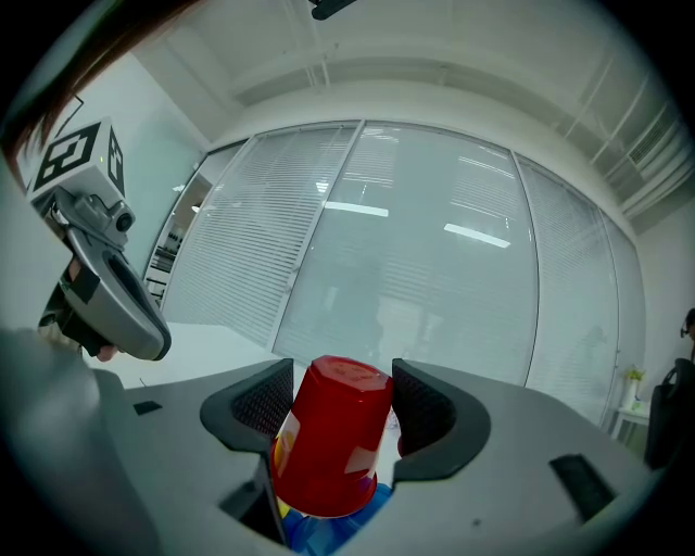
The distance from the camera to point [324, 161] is 86.9 cm.
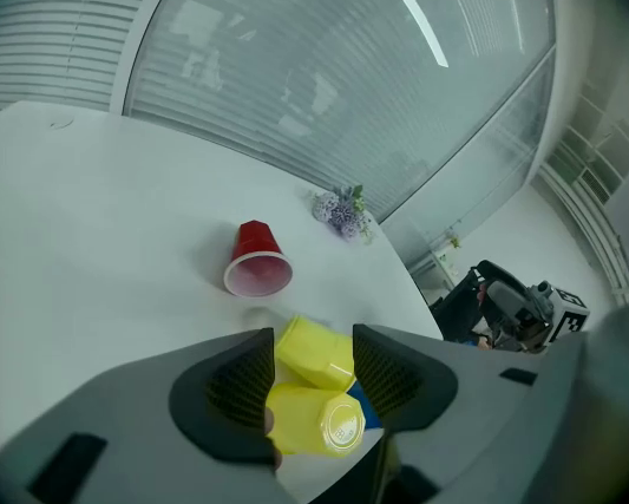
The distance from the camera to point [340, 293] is 31.5 cm.
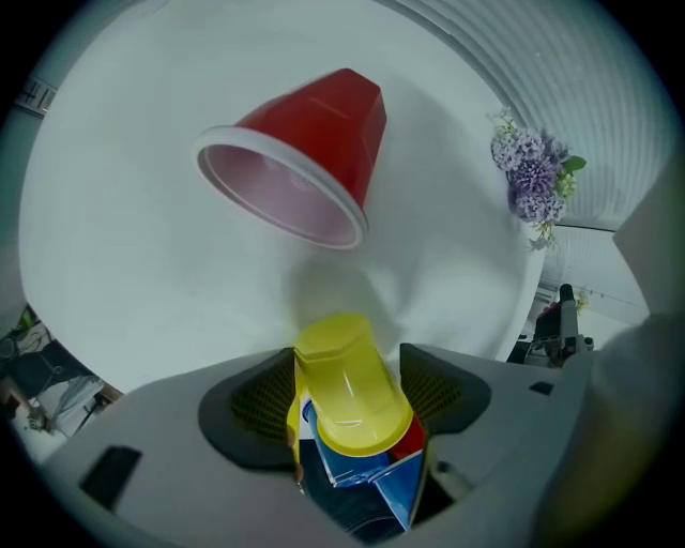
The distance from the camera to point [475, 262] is 15.8 cm.
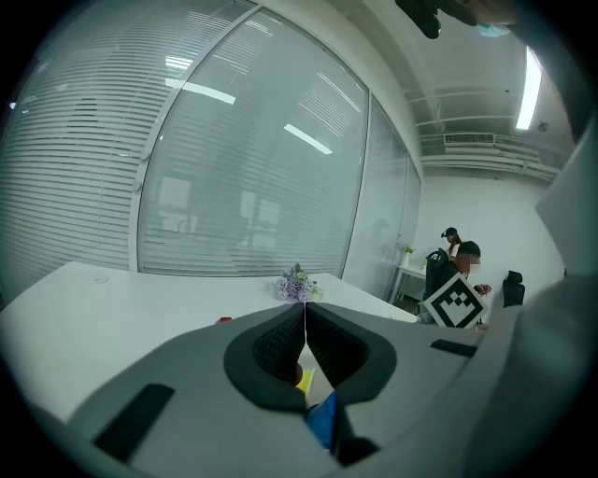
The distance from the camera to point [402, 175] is 145.4 cm.
